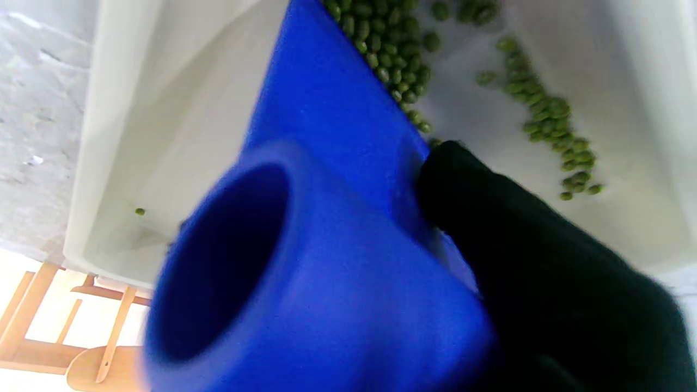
In this photo, of the tray floor @ 179,125 and the spot at 108,283, the one closer to the camera is the tray floor @ 179,125.
The distance between the lens and the spot at 75,355 is 13.2 in.
In terms of distance to the camera, between the spot at 353,115 and the spot at 22,273 the larger belongs to the spot at 22,273.
The actual distance between the tray floor @ 179,125 and the spot at 108,283 is close to 14.5 in.
The distance from the camera to the spot at 476,110 is 4.8 in.
The distance separating the spot at 22,273 and the spot at 636,182 is roughly 22.0 in.
From where the picture was taken, the spot at 201,146 is about 6.0 in away.
The depth at the spot at 636,182 is 5.7 in.
